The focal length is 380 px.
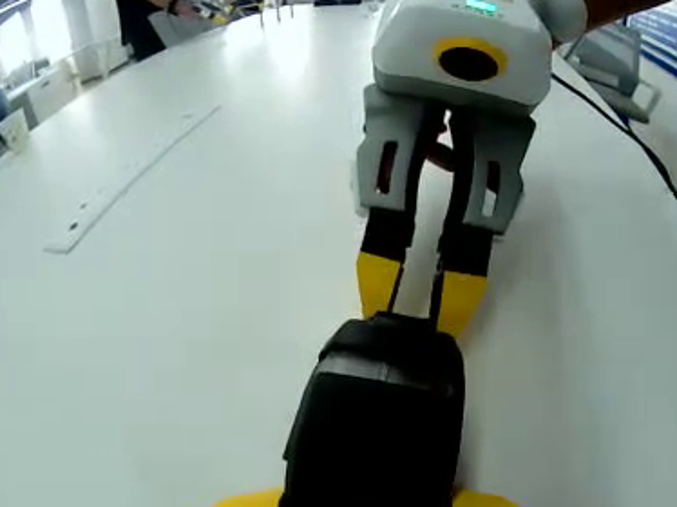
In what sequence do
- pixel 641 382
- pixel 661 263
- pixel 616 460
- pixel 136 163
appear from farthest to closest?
pixel 136 163 → pixel 661 263 → pixel 641 382 → pixel 616 460

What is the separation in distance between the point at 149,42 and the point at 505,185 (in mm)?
1448

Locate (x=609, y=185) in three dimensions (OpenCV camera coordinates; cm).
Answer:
(27.7, -8.2, 31.9)

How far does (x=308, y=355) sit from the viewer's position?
7.92 inches

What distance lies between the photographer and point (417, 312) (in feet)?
0.71

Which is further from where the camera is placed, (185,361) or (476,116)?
(185,361)

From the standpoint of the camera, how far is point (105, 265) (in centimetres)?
27.2

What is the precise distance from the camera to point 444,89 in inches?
5.79

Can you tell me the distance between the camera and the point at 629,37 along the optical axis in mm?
1730

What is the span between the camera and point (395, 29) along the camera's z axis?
126mm

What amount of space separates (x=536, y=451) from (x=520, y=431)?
14 mm

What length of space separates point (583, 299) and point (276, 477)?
21.8cm

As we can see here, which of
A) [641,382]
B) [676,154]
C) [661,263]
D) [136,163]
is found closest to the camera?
[641,382]

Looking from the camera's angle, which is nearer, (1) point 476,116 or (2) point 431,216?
(1) point 476,116

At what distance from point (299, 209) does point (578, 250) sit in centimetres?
21.9

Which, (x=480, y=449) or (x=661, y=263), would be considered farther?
(x=661, y=263)

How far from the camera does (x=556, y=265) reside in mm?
239

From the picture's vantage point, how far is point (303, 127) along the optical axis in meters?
0.41

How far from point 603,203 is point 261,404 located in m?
0.34

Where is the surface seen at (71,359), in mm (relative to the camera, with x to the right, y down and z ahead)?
(-187, 64, 208)

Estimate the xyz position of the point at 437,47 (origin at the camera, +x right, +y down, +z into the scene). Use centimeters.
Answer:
(3.5, -7.9, 12.6)

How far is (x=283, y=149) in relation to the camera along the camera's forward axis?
375mm

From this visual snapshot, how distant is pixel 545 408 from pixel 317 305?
144 mm
